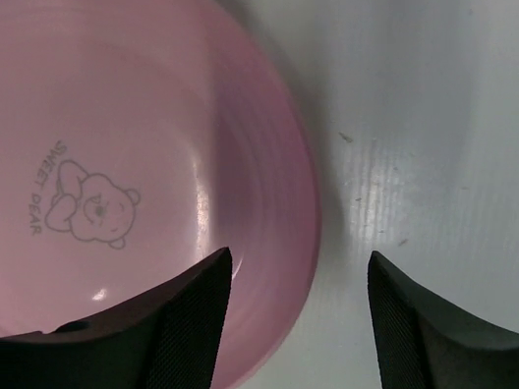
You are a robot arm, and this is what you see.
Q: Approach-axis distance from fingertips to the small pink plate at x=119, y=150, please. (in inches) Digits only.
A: 1.7
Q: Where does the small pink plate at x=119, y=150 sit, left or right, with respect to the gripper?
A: left
